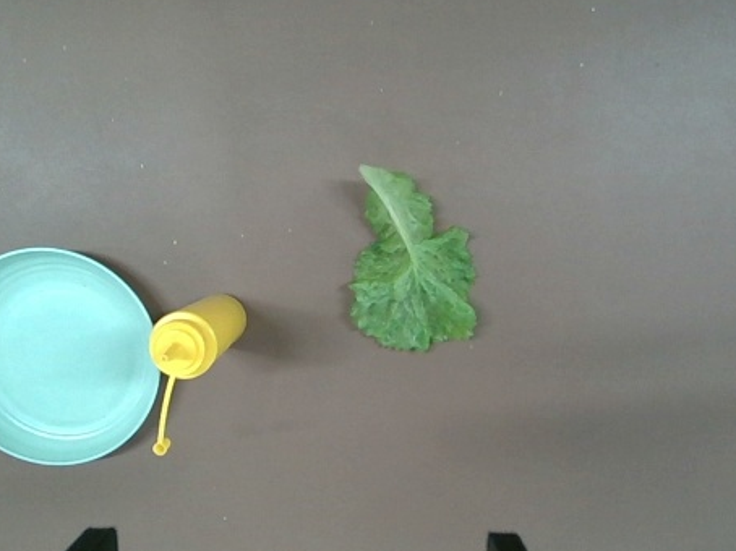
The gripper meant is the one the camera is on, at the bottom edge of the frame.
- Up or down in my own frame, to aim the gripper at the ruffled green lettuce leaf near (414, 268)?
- up
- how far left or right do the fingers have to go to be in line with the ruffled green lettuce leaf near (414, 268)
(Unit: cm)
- right: 7.0 cm
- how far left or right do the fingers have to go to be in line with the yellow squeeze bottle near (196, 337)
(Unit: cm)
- left: 8.9 cm
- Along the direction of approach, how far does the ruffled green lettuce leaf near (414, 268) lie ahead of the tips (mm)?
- ~388 mm
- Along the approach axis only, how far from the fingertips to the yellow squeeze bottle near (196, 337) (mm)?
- ~263 mm
